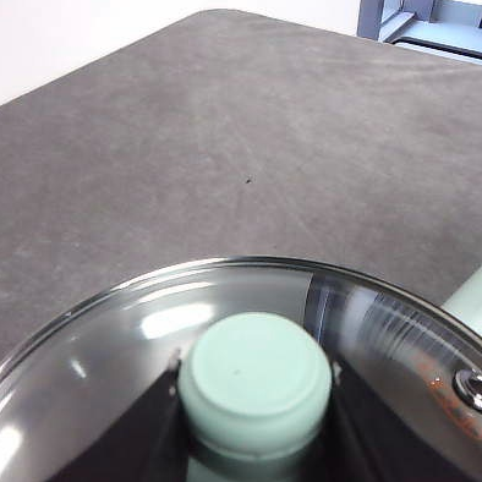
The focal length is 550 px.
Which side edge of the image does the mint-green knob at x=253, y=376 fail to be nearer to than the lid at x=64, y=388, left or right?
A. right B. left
B
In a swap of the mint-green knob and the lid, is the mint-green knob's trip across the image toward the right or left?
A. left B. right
A
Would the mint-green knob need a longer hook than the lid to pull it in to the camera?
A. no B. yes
A
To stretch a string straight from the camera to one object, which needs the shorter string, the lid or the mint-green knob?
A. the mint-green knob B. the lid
A
